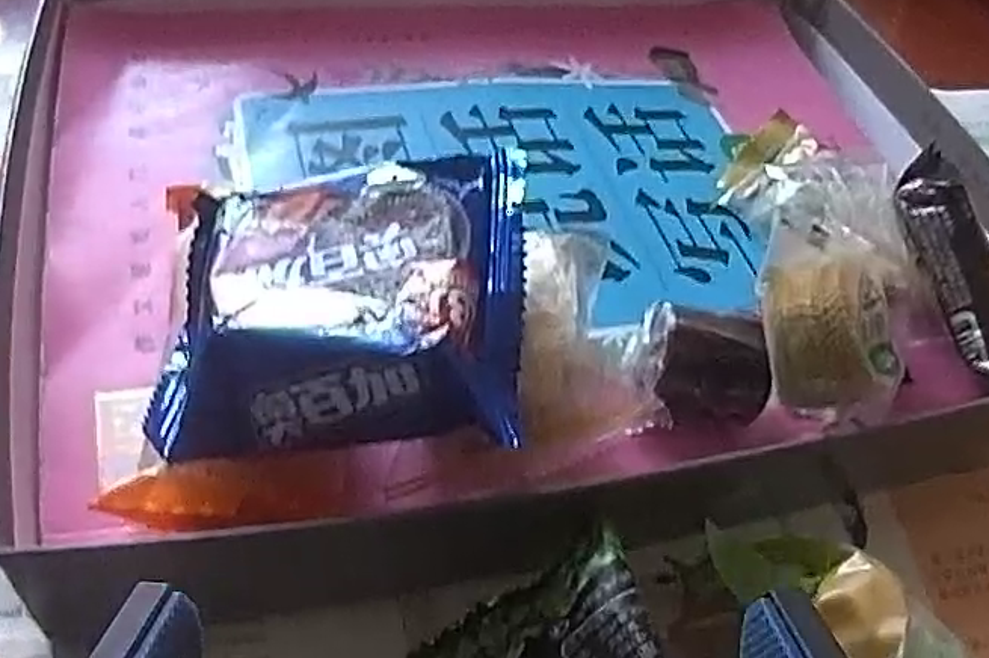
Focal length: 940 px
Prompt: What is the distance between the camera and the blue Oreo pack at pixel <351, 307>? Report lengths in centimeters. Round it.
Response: 17 cm from the camera.

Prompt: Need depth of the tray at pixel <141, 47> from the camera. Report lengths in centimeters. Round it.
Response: 29 cm or so.

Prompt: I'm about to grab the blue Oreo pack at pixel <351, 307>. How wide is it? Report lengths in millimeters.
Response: I'd estimate 65 mm.

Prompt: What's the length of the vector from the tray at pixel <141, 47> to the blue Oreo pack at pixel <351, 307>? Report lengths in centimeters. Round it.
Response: They're about 18 cm apart.

